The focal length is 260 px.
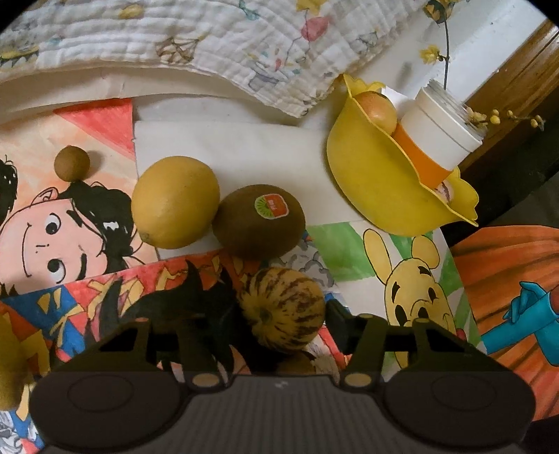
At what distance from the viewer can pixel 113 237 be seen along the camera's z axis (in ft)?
0.484

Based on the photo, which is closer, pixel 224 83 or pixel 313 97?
pixel 224 83

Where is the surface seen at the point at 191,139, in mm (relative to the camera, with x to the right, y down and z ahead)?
(-86, -97, 221)

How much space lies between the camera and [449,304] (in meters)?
0.299

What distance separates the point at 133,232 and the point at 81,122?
0.122m

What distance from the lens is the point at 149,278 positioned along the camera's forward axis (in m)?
0.147

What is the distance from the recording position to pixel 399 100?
0.255 metres

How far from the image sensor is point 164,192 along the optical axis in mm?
134

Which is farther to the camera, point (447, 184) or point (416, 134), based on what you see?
point (447, 184)

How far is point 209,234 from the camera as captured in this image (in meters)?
0.183

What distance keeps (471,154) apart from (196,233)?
38.4 centimetres

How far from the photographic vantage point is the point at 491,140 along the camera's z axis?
262 mm

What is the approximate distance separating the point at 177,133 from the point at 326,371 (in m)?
0.242

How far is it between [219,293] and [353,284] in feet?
0.406

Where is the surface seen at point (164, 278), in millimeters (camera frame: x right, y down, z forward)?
(-75, 23, 152)

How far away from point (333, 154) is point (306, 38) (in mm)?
132

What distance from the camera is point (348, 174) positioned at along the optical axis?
9.89 inches

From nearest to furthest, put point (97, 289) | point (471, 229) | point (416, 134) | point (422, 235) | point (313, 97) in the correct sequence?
1. point (97, 289)
2. point (416, 134)
3. point (313, 97)
4. point (422, 235)
5. point (471, 229)

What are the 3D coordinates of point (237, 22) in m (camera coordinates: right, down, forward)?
(-0.033, -0.160, 0.135)

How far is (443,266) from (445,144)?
0.651 feet

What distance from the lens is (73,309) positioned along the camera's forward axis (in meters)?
0.114

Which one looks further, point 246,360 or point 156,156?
point 156,156

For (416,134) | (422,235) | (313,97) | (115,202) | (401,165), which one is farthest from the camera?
(422,235)
